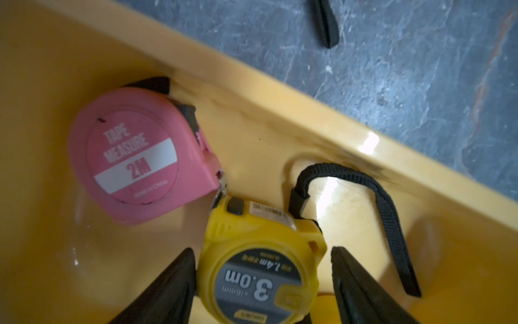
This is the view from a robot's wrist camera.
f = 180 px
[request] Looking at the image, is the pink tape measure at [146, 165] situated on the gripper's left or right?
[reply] left
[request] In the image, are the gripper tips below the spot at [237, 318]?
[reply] no
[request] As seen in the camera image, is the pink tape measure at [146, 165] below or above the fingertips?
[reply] above
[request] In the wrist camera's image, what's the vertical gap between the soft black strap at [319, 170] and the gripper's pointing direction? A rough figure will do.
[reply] up 4 cm
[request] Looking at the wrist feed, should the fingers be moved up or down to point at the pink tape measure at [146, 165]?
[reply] up
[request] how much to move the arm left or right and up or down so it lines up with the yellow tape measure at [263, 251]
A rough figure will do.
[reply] right 0 cm, then up 2 cm
